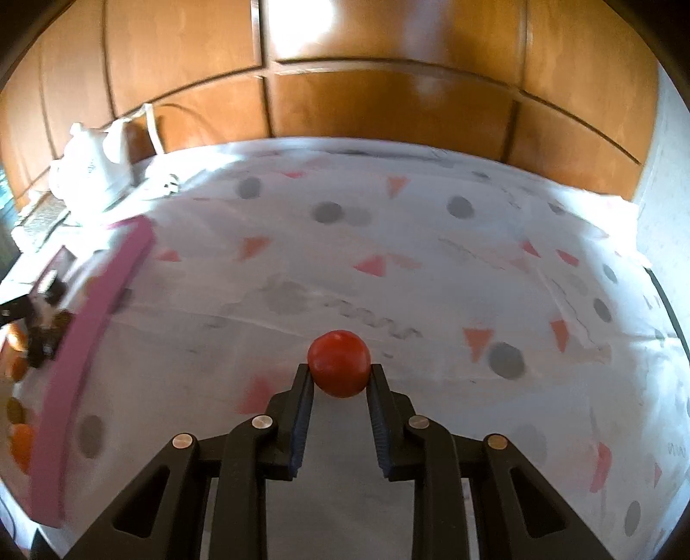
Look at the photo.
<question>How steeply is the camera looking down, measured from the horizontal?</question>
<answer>about 44°</answer>
